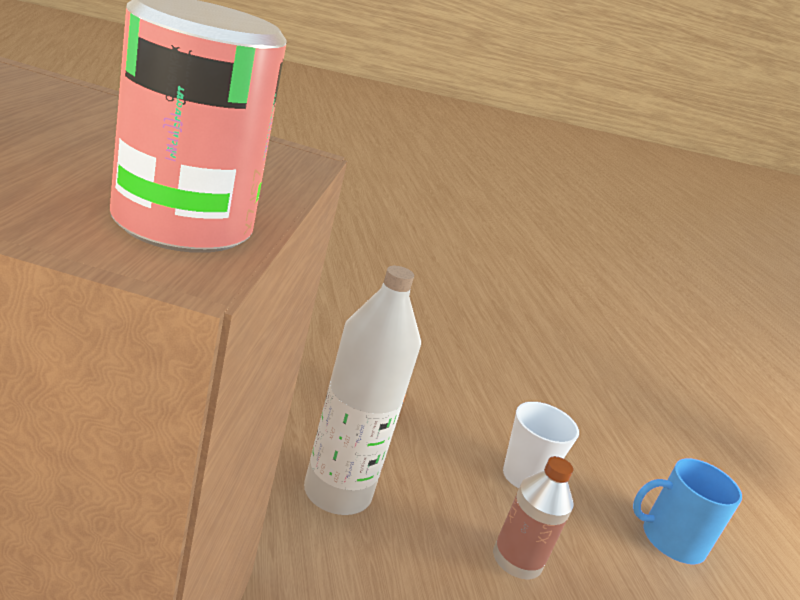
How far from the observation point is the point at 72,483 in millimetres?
372

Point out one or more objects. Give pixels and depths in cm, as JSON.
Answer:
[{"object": "cup", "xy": [533, 447], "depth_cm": 96.8}, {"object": "bottle", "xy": [535, 520], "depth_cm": 82.6}]

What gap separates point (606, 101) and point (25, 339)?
3.573 metres

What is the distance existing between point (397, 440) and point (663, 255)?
4.460 ft

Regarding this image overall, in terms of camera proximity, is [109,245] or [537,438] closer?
[109,245]

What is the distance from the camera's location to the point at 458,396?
3.857 ft

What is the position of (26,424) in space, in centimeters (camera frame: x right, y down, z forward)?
(-18.4, 6.1, 35.9)

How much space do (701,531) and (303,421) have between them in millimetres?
544

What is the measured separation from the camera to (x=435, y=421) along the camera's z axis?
109.9 cm

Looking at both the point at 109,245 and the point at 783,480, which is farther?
the point at 783,480

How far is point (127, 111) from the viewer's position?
13.38 inches

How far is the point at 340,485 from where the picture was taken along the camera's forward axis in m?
0.859

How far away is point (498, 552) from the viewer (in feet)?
2.870

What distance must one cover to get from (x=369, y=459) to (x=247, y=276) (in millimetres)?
526

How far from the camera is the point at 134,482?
36.7cm

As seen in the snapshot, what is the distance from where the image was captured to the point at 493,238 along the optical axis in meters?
1.868

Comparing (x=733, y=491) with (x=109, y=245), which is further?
(x=733, y=491)

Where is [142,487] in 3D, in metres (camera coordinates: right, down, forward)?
(-0.130, 0.095, 0.367)
